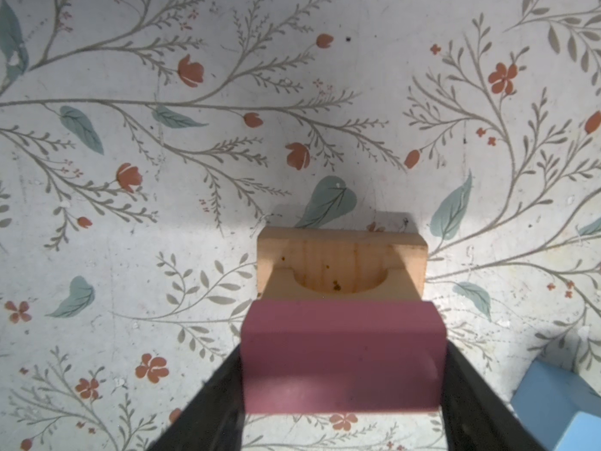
In the gripper's camera frame, the direction toward the pink wooden bar is up.
The along-axis distance from the fingertips to the stacked tan wooden blocks works out to 40 mm.
In the eye-in-hand camera, the up/down gap between the gripper's aim and the stacked tan wooden blocks is 7 mm up.
